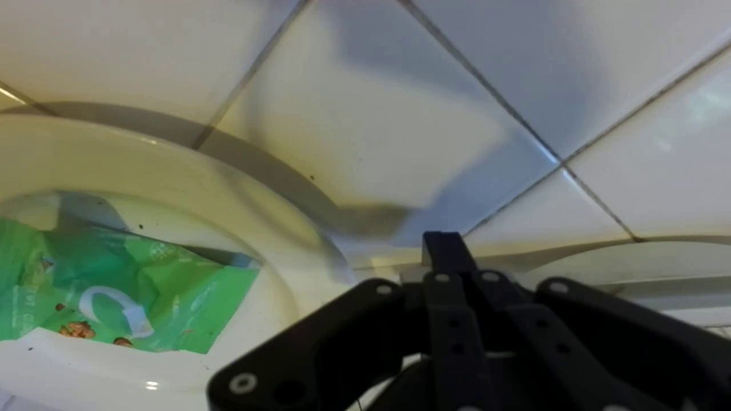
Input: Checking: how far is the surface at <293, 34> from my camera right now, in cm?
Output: 13.2 cm.
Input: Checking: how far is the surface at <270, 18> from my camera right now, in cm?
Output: 12.9 cm.
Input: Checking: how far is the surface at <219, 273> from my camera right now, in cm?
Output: 16.7 cm.
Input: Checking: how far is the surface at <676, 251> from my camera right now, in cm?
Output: 18.3 cm.
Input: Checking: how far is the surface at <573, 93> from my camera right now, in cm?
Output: 14.5 cm.
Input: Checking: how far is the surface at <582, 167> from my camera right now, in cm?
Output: 16.4 cm.
